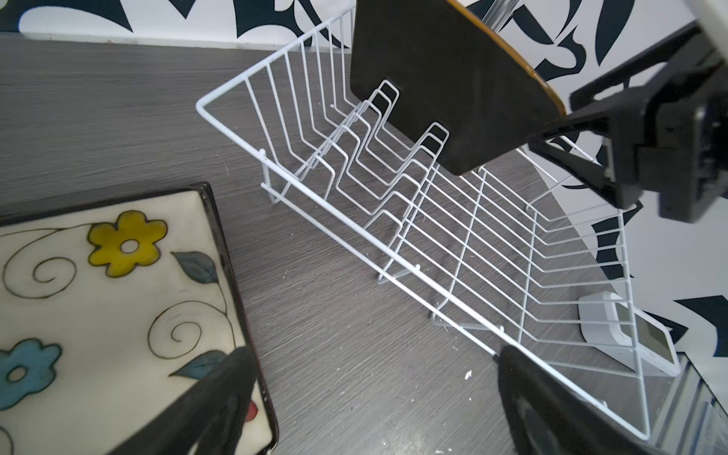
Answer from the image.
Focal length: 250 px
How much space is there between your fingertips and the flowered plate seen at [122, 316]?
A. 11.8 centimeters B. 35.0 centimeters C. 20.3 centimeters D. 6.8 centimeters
C. 20.3 centimeters
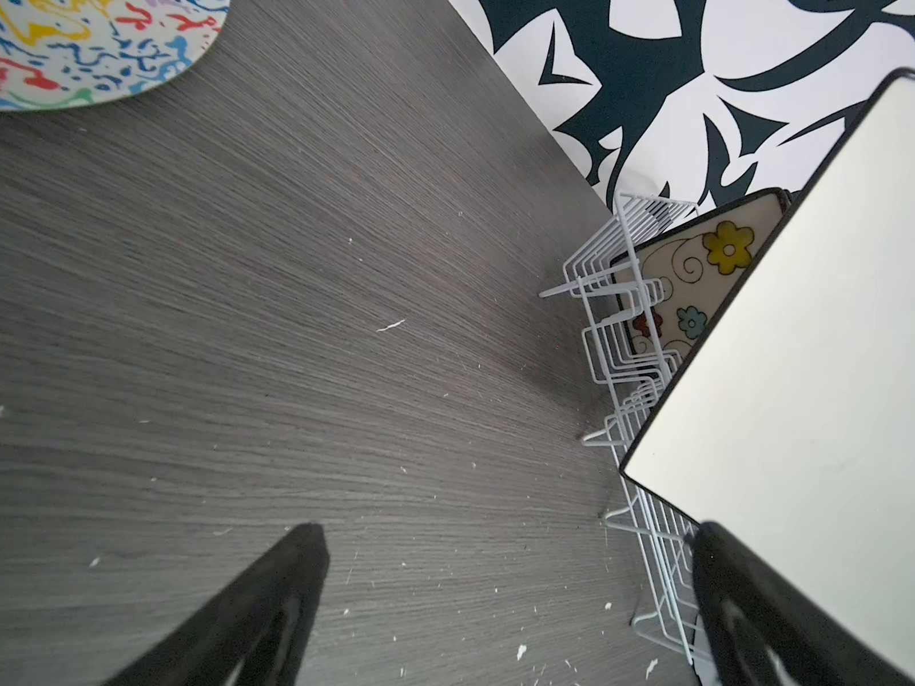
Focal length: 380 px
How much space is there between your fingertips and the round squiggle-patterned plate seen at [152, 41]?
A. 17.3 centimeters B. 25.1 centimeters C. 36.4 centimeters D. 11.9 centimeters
B. 25.1 centimeters
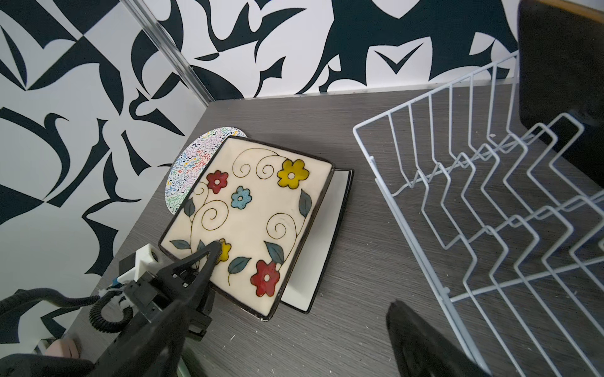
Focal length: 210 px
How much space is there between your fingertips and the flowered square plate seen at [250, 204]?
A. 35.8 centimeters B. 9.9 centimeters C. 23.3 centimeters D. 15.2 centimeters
C. 23.3 centimeters
